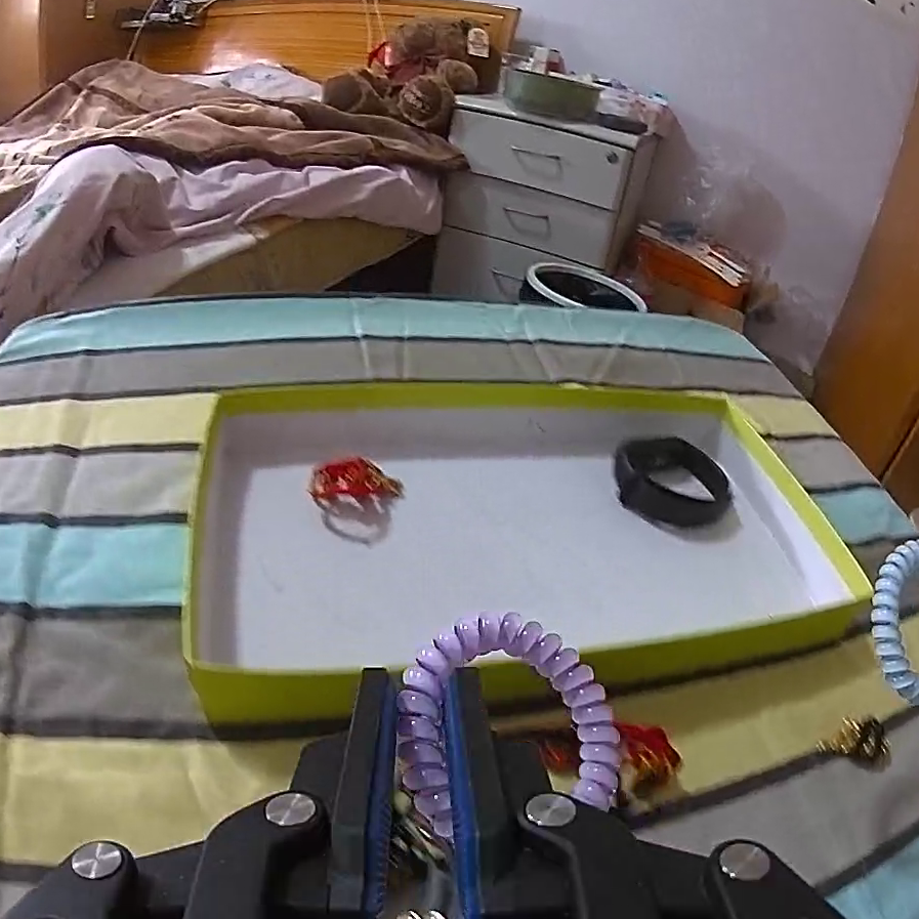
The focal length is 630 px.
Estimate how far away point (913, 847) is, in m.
0.173
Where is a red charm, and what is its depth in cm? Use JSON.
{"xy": [354, 478], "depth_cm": 26.1}
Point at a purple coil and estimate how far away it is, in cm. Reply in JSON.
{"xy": [473, 636], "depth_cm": 13.2}
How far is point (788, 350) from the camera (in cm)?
151.4
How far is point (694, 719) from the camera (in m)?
0.216
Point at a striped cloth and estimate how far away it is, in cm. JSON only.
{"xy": [12, 710], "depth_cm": 17.7}
